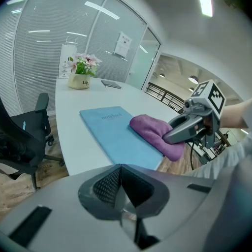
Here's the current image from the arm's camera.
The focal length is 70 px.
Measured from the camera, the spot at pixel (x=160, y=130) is 17 cm away.
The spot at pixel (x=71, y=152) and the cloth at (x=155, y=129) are 18 cm apart.
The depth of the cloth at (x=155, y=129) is 17 cm.
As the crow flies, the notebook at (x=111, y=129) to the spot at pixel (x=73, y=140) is 8 cm.
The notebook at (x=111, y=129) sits 17 cm from the camera.
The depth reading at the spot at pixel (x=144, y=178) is 6 cm.
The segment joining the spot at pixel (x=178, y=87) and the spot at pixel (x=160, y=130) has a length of 556 cm.
